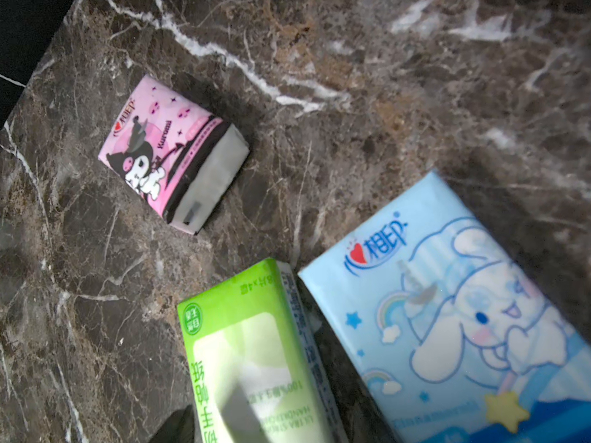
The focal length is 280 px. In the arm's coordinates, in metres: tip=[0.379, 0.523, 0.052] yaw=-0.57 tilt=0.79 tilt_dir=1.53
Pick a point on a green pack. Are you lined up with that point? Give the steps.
Green pack: at (254, 370)
Spot straight below the gripper: (273, 417)
Error right in the picture ≈ -0.008 m
Error up in the picture ≈ 0.014 m
Picture right, in the arm's axes = (cos(yaw), sin(yaw)) = (cos(-0.57), sin(-0.57)) = (0.842, -0.540)
Picture up, in the arm's axes = (-sin(yaw), cos(yaw)) = (0.540, 0.842)
Move = error right × picture right + error up × picture up = -0.008 × (0.842, -0.540) + 0.014 × (0.540, 0.842) = (0.001, 0.016) m
Goal = tip + move = (0.379, 0.523) + (0.001, 0.016) = (0.380, 0.539) m
Length of the move = √(0.001² + 0.016²) = 0.016 m
Lined up (within 0.02 m)? 0.016 < 0.02, so yes
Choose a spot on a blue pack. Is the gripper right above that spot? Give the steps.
Blue pack: at (459, 340)
Spot straight below the gripper: (273, 417)
Error right in the picture ≈ 0.056 m
Error up in the picture ≈ 0.026 m
Picture right, in the arm's axes = (cos(yaw), sin(yaw)) = (cos(-0.57), sin(-0.57)) = (0.842, -0.540)
Picture up, in the arm's axes = (-sin(yaw), cos(yaw)) = (0.540, 0.842)
Move = error right × picture right + error up × picture up = 0.056 × (0.842, -0.540) + 0.026 × (0.540, 0.842) = (0.061, -0.008) m
Goal = tip + move = (0.379, 0.523) + (0.061, -0.008) = (0.440, 0.515) m
Length of the move = √(0.061² + (-0.008)²) = 0.062 m
Lined up (within 0.02 m)? 0.062 ≥ 0.02, so no
